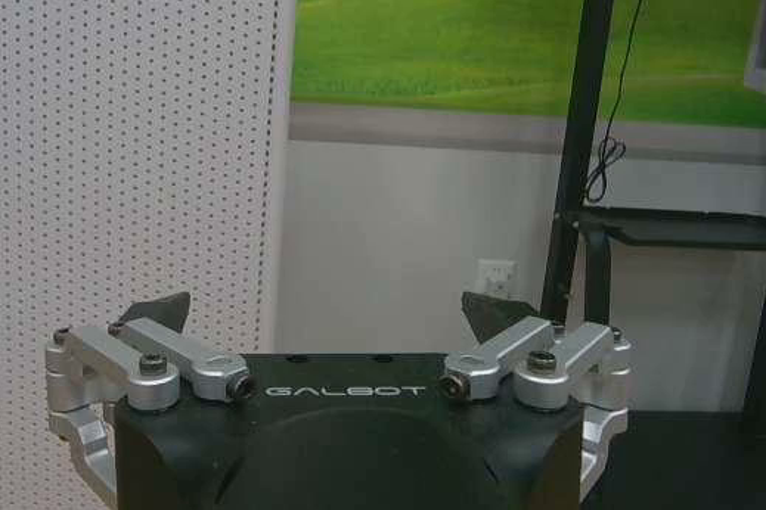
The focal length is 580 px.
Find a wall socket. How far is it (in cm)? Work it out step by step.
Pixel: (496, 273)
Endpoints: (477, 275), (513, 280)
Size in pixels = √((513 - 477)² + (280 - 275)²) = 36 px
True size ≈ 8.7 cm
Depth = focal length × true size / size in pixels = 580 × 8.7 / 36 = 140.2 cm
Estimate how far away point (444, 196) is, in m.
1.330
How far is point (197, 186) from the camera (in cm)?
77.7
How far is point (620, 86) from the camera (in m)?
1.293
